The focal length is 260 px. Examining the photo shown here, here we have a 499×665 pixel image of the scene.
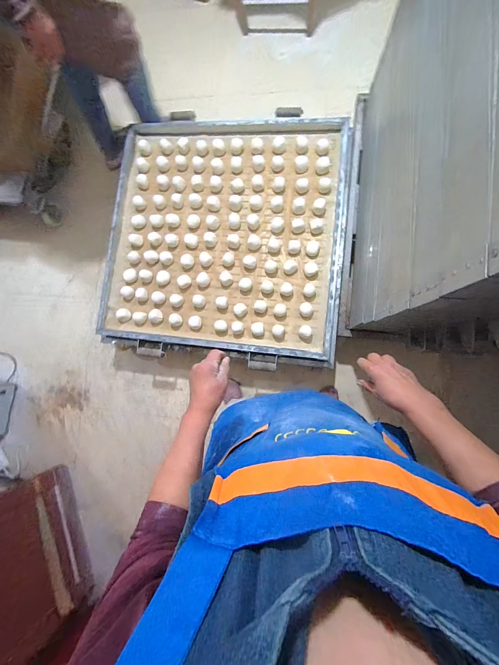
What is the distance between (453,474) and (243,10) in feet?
6.19

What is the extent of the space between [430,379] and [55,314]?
155.1 centimetres

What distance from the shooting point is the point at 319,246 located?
3.123 ft

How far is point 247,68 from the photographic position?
4.244ft

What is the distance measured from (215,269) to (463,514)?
3.101ft

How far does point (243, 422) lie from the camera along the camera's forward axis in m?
0.59

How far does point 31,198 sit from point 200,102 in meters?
0.89

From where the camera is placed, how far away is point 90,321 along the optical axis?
124.5 cm

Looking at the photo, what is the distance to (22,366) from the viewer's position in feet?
3.87

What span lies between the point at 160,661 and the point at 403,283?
2.054ft

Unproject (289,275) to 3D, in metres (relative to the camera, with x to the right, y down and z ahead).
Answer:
(0.150, -0.215, 0.976)

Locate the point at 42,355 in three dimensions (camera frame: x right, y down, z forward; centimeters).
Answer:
(-93.5, 10.6, 117.7)

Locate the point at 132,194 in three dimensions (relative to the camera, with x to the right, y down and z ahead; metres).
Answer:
(-0.477, -0.566, 1.066)

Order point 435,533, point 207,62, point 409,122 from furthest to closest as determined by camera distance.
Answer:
1. point 207,62
2. point 409,122
3. point 435,533

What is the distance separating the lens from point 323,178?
93.5 centimetres

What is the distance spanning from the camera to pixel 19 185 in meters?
1.11

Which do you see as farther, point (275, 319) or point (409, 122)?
point (275, 319)

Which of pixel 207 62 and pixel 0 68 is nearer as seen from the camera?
pixel 0 68

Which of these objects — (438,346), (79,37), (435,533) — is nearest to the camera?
(435,533)

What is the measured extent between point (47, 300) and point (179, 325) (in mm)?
710

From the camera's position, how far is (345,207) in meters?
0.99

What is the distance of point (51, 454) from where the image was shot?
3.802 feet

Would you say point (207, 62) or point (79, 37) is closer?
point (79, 37)
